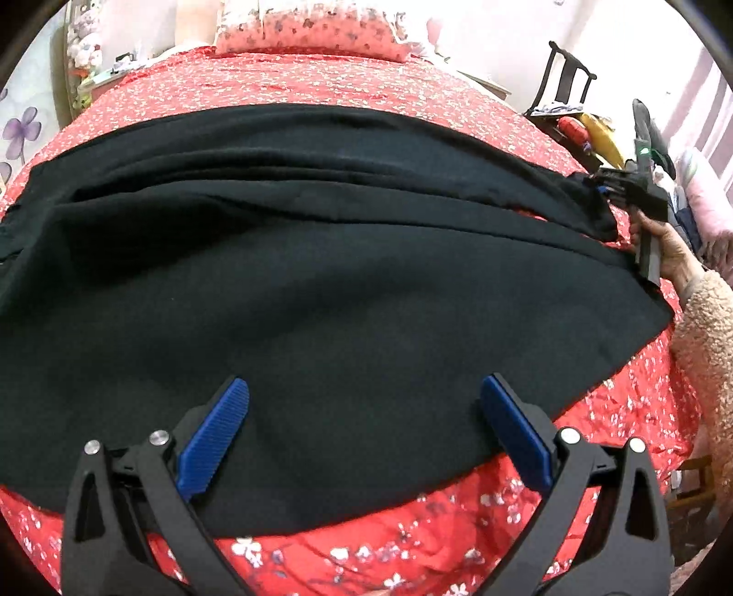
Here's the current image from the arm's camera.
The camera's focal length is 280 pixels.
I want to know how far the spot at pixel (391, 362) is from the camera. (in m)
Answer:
roughly 0.125 m
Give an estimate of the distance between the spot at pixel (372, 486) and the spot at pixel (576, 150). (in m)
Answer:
roughly 1.707 m
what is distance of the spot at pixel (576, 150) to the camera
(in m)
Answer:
roughly 1.032 m
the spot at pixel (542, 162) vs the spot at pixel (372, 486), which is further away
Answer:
the spot at pixel (542, 162)
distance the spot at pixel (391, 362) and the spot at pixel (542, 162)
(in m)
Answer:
roughly 0.511 m
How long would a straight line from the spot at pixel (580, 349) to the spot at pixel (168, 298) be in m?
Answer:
roughly 0.253 m
